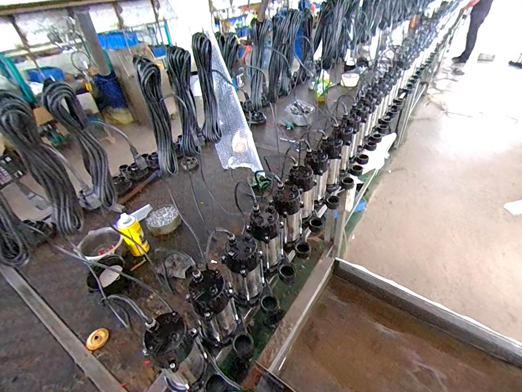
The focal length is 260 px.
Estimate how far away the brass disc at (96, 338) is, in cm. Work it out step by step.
Edge pixels: (87, 349), (107, 329)
True size: about 8.2 cm
Apparent size = sqrt((107 - 87)^2 + (349 - 329)^2) = 28 px
Distance from the camera = focal length * true size / apparent size = 260 * 8.2 / 28 = 76.1 cm
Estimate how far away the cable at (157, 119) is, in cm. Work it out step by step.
Edge pixels: (144, 56), (174, 174)
True size: about 37.9 cm
Apparent size = sqrt((174 - 144)^2 + (174 - 56)^2) = 122 px
Distance from the camera = focal length * true size / apparent size = 260 * 37.9 / 122 = 80.8 cm
